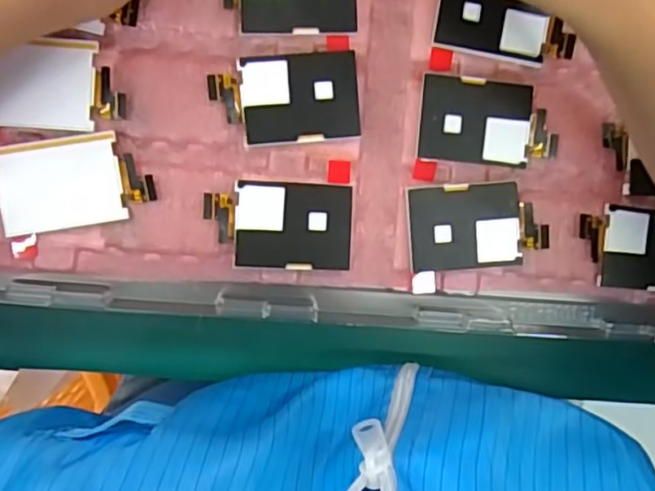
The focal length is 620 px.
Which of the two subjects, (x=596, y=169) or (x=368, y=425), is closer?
(x=368, y=425)

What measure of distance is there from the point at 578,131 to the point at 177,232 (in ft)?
0.560

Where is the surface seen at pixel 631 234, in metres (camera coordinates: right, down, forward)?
(0.130, -0.005, 0.263)

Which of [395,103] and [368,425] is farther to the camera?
[395,103]

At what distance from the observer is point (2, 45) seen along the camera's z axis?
195 millimetres

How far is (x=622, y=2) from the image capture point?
17.6 centimetres

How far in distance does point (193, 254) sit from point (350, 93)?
0.297 feet

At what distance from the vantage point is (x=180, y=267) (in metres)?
0.250

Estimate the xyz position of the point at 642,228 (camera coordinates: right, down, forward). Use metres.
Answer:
(0.134, -0.008, 0.262)

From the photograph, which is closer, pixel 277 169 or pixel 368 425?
pixel 368 425

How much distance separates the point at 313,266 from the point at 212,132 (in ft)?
0.220

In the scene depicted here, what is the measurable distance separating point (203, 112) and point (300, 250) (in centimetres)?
6.7

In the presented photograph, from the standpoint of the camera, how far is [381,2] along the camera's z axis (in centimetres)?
24.8

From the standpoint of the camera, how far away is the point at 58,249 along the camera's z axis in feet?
0.795

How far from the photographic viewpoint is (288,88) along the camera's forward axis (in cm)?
24.2

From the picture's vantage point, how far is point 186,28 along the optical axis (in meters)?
0.241

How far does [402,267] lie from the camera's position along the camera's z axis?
0.260 meters

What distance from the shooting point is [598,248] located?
0.853ft

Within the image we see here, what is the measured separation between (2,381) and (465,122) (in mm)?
744

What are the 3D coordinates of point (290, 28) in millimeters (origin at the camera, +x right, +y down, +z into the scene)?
(-15, -86, 240)

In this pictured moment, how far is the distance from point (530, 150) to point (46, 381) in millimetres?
721
